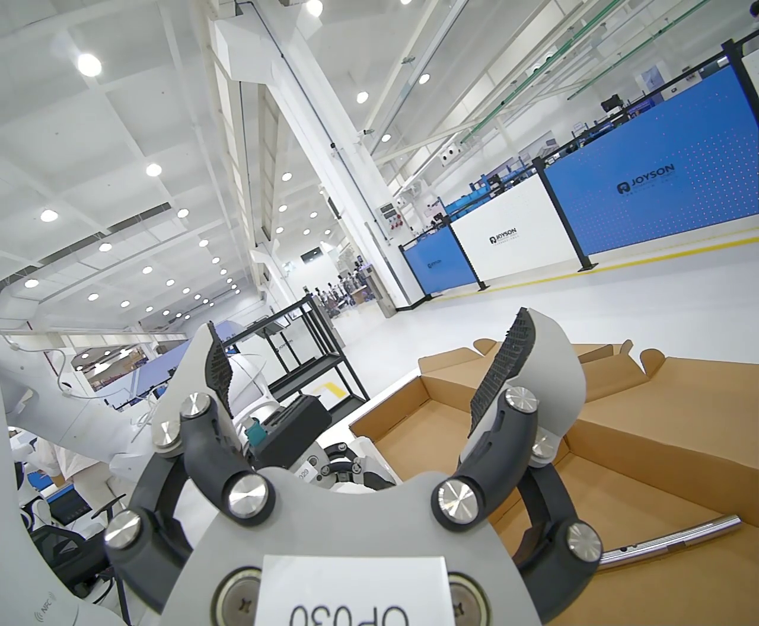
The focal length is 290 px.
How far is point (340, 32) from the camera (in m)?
3.161
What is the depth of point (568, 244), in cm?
246.9
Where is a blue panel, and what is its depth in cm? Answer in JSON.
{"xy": [653, 178], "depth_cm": 182.7}
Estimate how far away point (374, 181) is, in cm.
307.7
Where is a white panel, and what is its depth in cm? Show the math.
Position in the image: (510, 233)
Edge pixels: (467, 257), (557, 214)
Apparent span = sqrt((557 - 467)^2 + (257 - 214)^2) = 100 px
Real span ≈ 102.4 cm
Depth = focal length * real span / apparent span = 290 * 102.4 / 100 = 297.0 cm
